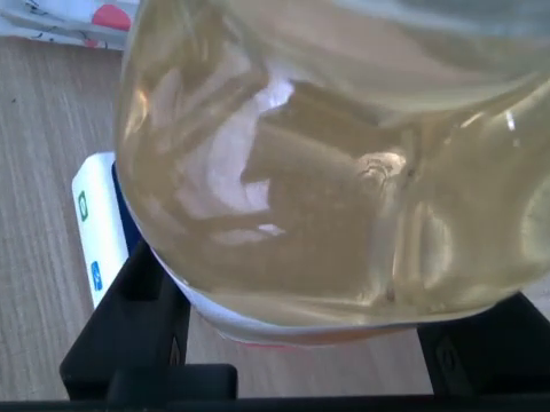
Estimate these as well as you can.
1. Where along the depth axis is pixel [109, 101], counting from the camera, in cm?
29.1 centimeters
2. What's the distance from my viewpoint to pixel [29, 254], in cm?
23.3 centimeters
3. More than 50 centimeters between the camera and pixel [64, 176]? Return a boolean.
false
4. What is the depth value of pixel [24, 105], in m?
0.257 meters
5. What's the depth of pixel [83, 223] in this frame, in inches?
9.4 inches
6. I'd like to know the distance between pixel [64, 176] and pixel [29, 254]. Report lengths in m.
0.059 meters
